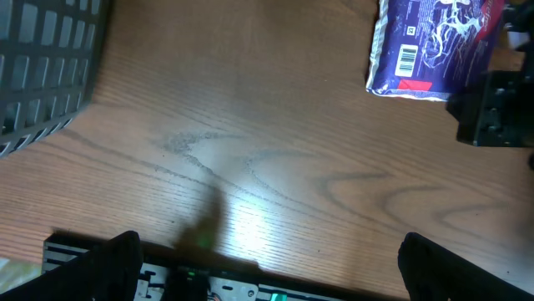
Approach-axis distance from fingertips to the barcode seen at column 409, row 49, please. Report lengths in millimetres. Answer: 240 millimetres
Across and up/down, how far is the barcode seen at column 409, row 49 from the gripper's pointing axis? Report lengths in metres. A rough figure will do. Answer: 0.15 metres to the right and 0.04 metres up
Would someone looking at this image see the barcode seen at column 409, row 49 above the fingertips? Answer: yes
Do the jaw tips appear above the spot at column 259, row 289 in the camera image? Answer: yes
